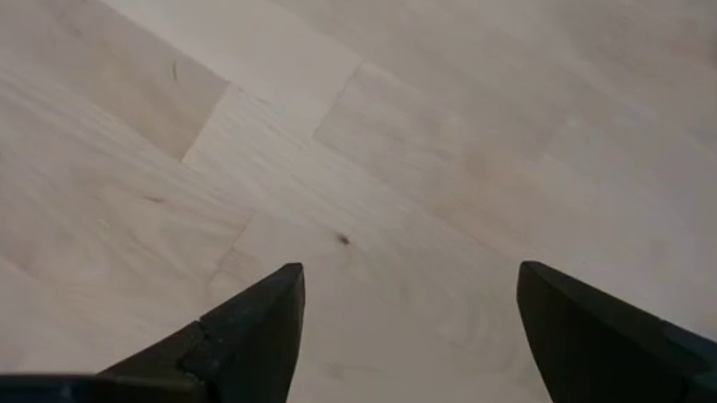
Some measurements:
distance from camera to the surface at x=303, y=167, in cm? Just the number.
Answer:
23.2
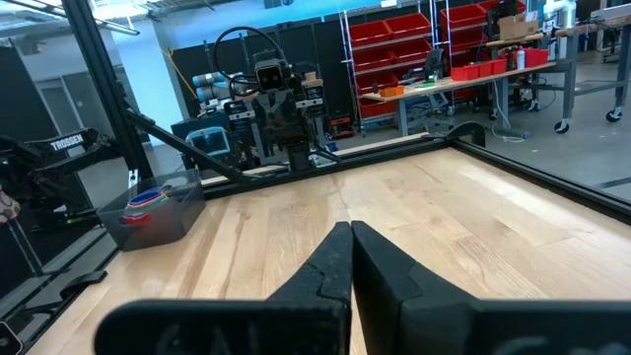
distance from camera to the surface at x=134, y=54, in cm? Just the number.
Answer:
367.9
